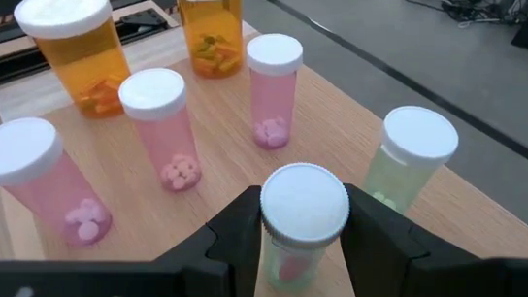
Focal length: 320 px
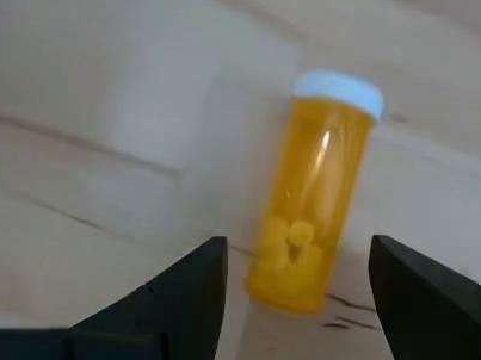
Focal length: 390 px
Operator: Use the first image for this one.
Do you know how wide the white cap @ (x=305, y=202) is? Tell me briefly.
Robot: I'd put it at 2.5 cm.
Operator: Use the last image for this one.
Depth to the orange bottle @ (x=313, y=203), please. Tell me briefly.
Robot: Estimated at 10.9 cm.
